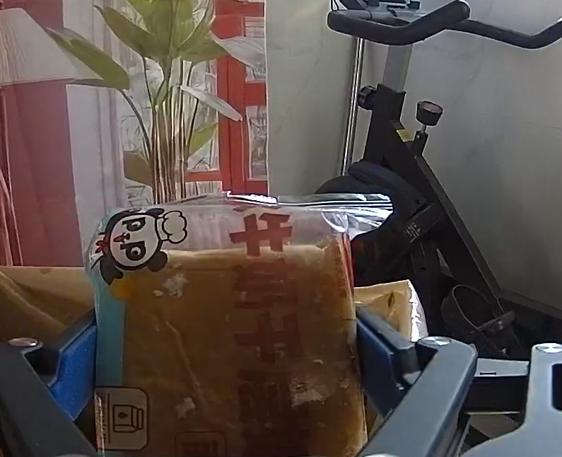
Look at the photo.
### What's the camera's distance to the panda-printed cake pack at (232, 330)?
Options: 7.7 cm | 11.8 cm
11.8 cm

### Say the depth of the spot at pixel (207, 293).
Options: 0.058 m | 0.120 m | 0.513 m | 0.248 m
0.120 m

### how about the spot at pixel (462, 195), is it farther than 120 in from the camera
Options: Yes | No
No

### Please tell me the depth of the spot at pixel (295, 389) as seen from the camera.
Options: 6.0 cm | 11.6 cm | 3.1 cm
11.6 cm

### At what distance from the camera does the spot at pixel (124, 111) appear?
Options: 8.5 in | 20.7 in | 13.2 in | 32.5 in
32.5 in

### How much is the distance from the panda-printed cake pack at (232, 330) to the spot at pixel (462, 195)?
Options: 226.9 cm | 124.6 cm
124.6 cm

